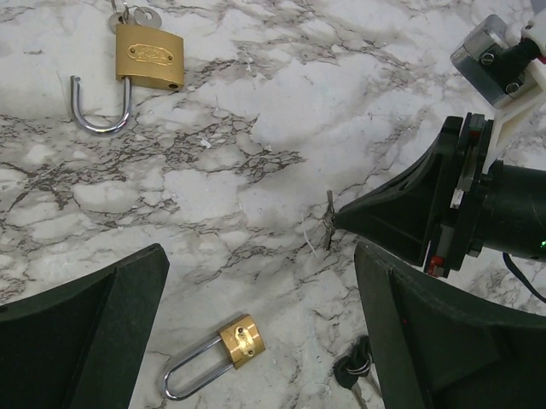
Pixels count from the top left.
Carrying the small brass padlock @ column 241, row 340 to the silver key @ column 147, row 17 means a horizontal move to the left in the frame.
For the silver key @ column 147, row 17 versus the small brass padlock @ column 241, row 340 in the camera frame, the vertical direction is up.
